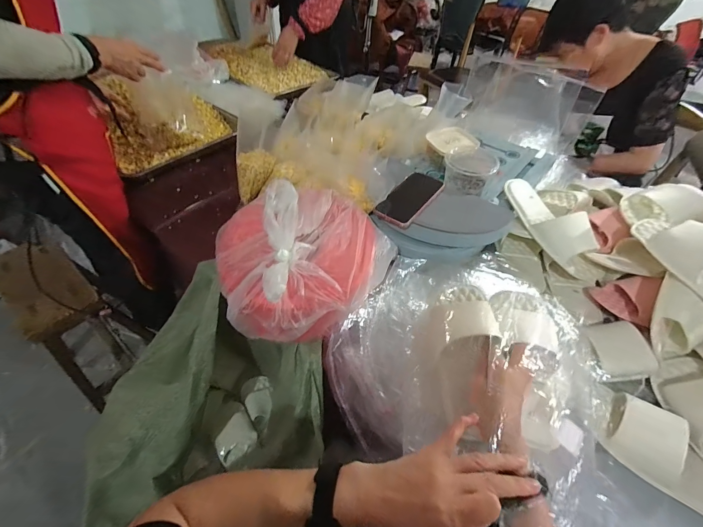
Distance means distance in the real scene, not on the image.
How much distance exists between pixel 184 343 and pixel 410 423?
0.52 m

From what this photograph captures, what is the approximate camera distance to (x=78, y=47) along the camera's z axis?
0.54 m

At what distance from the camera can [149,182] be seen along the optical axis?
2.542 ft

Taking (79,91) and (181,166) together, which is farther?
(181,166)

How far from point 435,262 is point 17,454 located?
120.7cm

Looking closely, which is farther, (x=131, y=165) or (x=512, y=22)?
(x=512, y=22)

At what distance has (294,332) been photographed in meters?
0.47

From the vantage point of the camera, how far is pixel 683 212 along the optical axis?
57.4 centimetres

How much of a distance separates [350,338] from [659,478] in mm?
447

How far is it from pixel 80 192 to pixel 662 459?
3.662 feet

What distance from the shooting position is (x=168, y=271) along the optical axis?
0.93 m

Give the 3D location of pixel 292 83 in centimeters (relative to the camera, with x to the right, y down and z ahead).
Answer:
(-22.6, -68.9, 116.6)

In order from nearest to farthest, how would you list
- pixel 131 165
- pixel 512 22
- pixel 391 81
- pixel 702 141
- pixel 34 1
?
pixel 34 1 < pixel 131 165 < pixel 702 141 < pixel 512 22 < pixel 391 81

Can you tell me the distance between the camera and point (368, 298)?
1.760 ft

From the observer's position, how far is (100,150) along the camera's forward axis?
2.176 feet

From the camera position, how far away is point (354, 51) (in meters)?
2.06

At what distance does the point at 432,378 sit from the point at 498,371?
0.10 metres

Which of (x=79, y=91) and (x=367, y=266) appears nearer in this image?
(x=367, y=266)

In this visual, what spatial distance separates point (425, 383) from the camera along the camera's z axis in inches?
17.93

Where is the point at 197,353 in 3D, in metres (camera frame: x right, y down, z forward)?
(-0.305, 0.178, 0.602)

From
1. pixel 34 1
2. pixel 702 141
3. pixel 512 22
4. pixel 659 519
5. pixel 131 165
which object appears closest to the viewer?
pixel 659 519

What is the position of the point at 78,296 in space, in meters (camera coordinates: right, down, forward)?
(-0.728, 0.087, 0.811)

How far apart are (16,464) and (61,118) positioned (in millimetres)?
925
